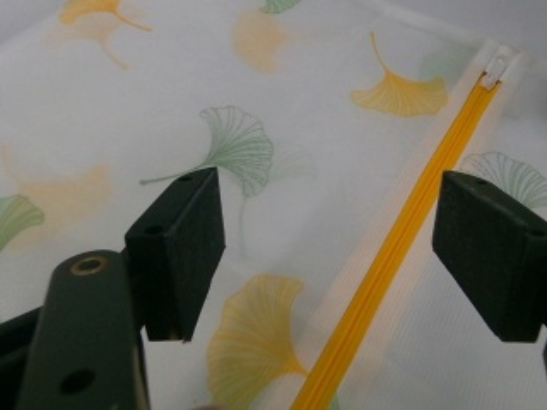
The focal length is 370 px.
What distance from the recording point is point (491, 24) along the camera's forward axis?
0.221 metres

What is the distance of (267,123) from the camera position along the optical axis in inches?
7.19

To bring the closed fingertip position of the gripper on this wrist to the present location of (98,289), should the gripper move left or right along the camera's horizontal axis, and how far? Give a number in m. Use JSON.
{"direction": "left", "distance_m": 0.050}

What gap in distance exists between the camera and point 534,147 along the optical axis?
17.4cm

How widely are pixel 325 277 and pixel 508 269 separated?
0.076 meters

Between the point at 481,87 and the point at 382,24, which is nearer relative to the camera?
the point at 481,87

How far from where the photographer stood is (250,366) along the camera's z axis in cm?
13.0

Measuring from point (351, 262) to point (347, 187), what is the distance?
0.115 ft

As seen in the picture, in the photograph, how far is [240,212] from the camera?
0.518 ft

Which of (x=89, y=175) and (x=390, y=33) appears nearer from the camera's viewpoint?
(x=89, y=175)

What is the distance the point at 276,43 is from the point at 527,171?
0.490 feet

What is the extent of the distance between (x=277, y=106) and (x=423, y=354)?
130 mm

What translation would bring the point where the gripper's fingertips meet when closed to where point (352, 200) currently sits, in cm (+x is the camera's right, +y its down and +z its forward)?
(1.5, -0.4, 4.9)

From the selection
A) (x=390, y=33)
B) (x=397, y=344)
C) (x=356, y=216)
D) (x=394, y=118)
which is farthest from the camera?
(x=390, y=33)

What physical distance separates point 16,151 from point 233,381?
0.147 m

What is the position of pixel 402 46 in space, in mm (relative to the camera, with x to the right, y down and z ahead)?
(74, -91, 207)

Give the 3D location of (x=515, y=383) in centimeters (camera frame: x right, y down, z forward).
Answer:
(8.7, 6.4, 12.5)

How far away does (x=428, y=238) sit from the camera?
15.1 cm

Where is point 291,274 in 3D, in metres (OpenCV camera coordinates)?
(0.007, 0.027, 0.145)

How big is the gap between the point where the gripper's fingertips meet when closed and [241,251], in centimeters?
5.3

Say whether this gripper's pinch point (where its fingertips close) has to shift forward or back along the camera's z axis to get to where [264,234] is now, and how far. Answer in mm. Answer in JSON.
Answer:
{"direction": "forward", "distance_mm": 42}

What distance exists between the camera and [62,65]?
212mm

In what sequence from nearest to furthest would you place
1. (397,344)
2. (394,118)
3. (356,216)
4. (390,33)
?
(397,344) → (356,216) → (394,118) → (390,33)

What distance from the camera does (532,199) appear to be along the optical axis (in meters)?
0.160

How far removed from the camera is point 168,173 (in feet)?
0.566

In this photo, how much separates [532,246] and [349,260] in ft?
0.264
